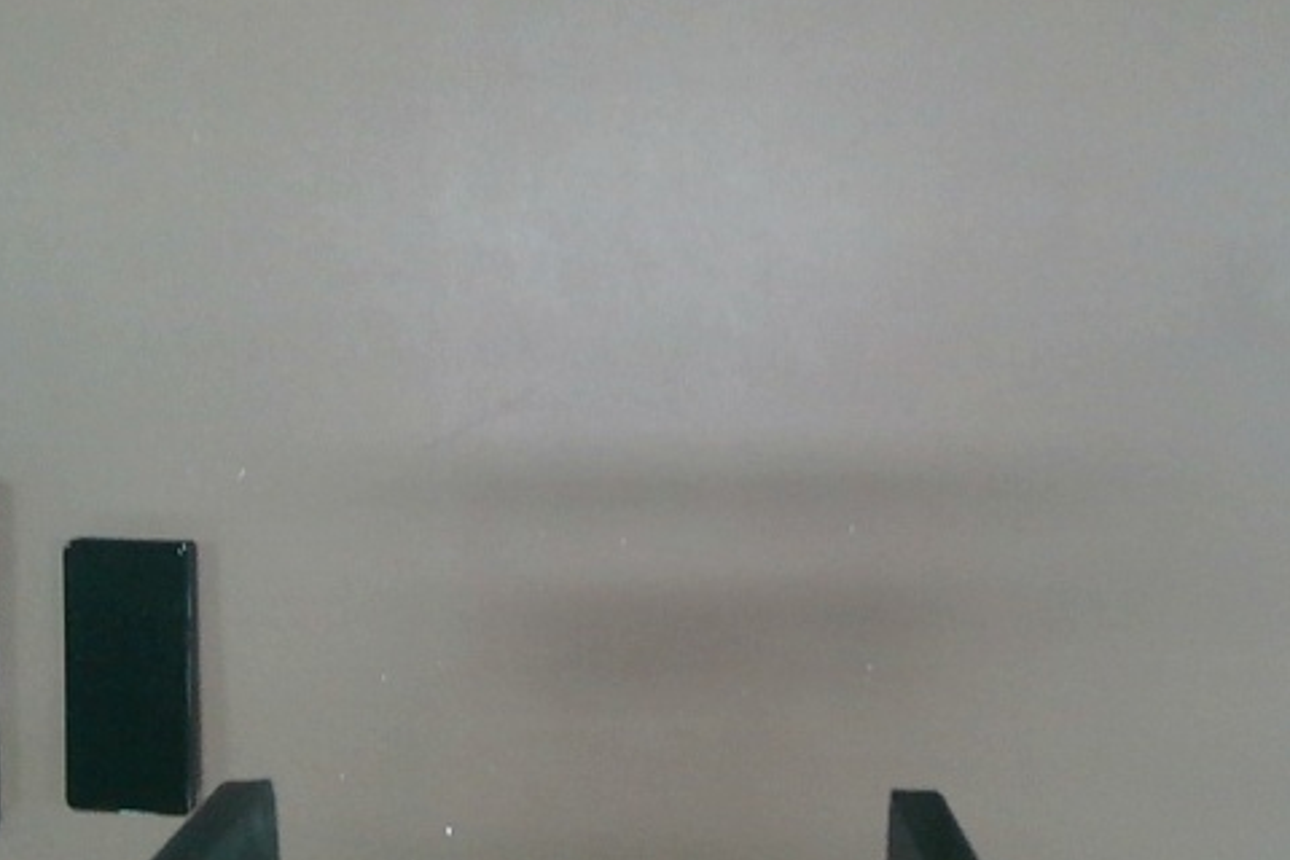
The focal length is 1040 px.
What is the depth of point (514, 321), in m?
0.568
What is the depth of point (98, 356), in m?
0.572
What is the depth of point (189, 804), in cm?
58.7
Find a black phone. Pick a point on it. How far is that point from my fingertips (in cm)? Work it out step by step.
Where the fingertips would meet: at (594, 812), depth ≈ 16.4 cm
Black phone: at (133, 732), depth ≈ 58.3 cm
Ahead = object depth − fingertip depth = 58.3 − 16.4 = 41.9 cm
Right of the fingertips ≈ -28.8 cm
Down from the fingertips ≈ 10.9 cm
Distance = √(ahead² + right² + down²) = √(41.9² + (-28.8)² + 10.9²) = 52.0 cm
